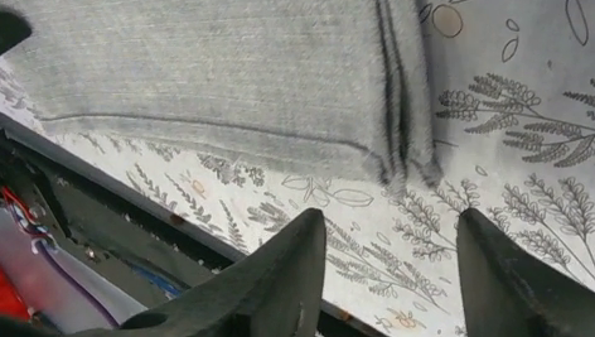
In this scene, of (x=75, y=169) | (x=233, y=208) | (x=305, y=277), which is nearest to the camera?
(x=305, y=277)

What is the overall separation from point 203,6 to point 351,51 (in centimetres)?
6.7

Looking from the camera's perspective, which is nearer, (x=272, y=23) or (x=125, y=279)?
(x=272, y=23)

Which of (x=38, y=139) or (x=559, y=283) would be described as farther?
(x=38, y=139)

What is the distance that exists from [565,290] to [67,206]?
1.463 ft

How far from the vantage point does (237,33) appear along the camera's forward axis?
20.2cm

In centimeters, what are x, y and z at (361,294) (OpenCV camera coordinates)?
(3.0, 5.9, 25.4)

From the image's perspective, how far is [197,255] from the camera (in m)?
0.359

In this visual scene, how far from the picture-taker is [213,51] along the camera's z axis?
0.218 m

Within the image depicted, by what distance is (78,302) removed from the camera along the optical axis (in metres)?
0.686

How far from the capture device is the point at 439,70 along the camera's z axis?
15.2 centimetres

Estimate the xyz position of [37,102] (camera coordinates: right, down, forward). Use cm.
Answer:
(-15.8, -4.1, 36.8)

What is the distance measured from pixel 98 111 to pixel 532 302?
0.942 feet

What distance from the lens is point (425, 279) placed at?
214mm

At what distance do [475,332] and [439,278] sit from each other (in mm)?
106

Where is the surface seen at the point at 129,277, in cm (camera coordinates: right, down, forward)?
(-13.0, 8.6, 46.4)

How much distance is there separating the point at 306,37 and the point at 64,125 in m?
0.238

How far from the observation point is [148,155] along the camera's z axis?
318mm

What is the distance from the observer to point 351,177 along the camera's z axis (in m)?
0.205

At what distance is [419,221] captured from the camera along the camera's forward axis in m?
0.196

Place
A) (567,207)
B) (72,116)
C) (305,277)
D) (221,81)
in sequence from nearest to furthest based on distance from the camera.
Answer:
(305,277) < (567,207) < (221,81) < (72,116)

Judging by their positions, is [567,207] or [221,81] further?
[221,81]

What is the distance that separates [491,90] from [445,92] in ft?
0.049
